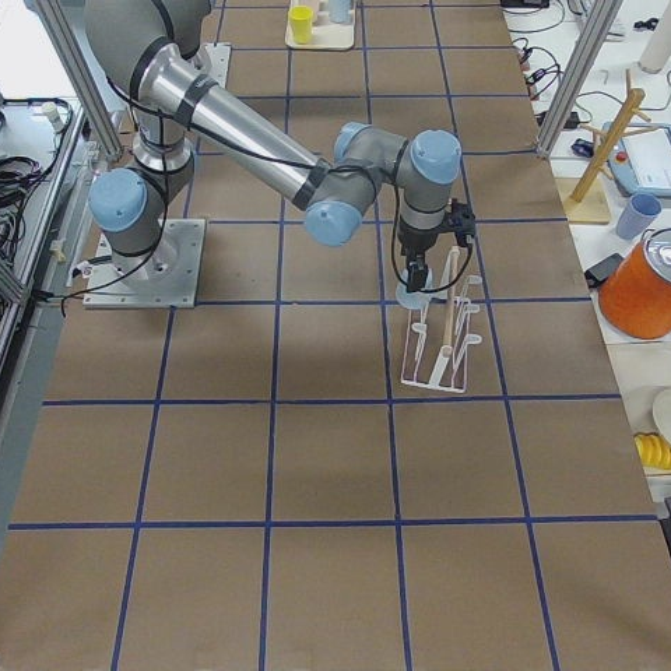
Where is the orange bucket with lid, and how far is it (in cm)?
(650, 285), 107.8 cm
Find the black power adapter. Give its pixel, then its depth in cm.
(592, 277), 126.1 cm
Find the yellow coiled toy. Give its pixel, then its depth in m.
(653, 452), 1.041 m
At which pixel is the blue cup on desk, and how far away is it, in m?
(642, 208), 1.307 m
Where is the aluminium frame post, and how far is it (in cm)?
(597, 27), 110.0 cm
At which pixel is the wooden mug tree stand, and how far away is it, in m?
(587, 190), 1.419 m
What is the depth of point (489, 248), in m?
1.25
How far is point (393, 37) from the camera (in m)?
1.69
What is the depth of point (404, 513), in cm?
95.1
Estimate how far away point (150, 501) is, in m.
0.97
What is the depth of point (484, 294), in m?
1.19
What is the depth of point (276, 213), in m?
1.31
